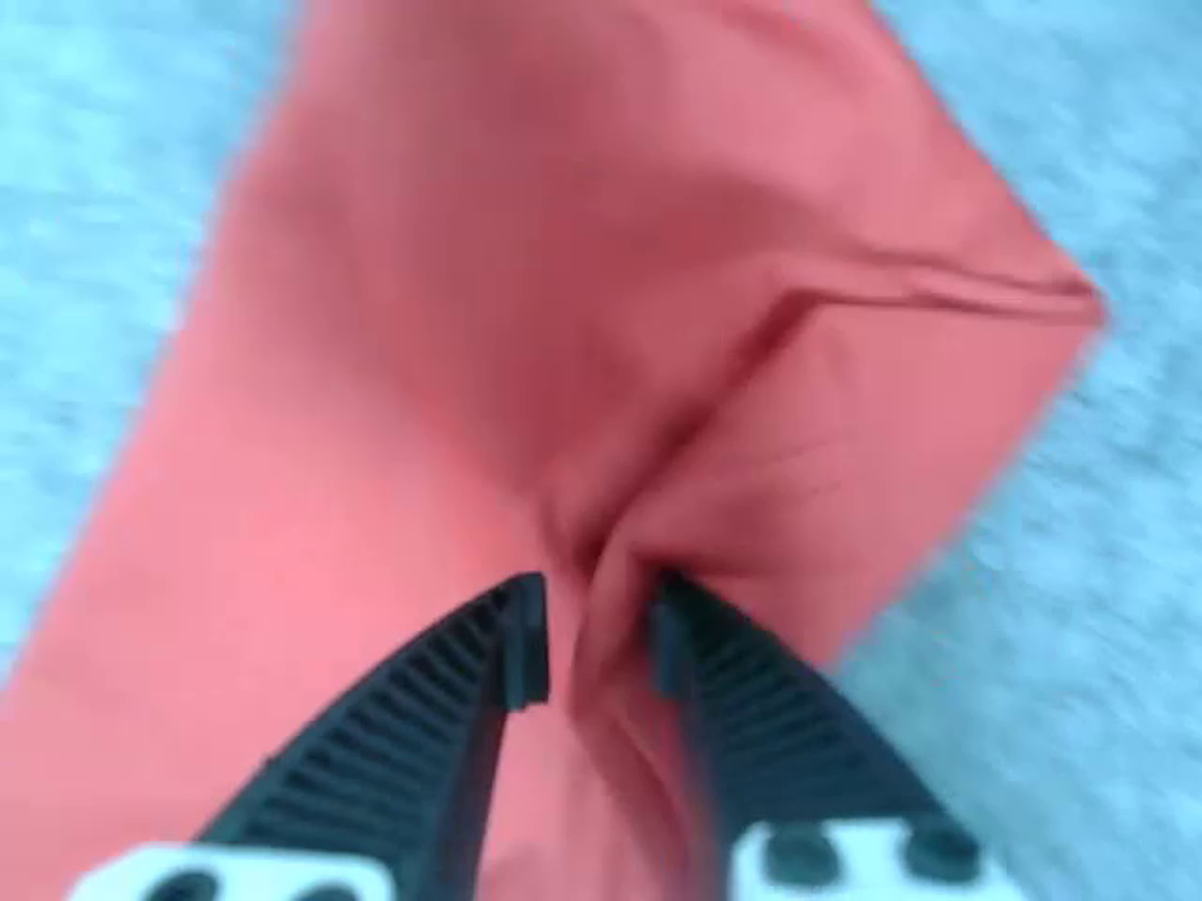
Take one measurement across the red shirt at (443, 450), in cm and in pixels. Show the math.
True size ≈ 16.7 cm
Edges: (126, 450), (1009, 450)
Size in pixels = 1009 − 126 = 883 px
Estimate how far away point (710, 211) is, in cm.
13.8
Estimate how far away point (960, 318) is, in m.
0.136
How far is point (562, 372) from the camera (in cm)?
14.8
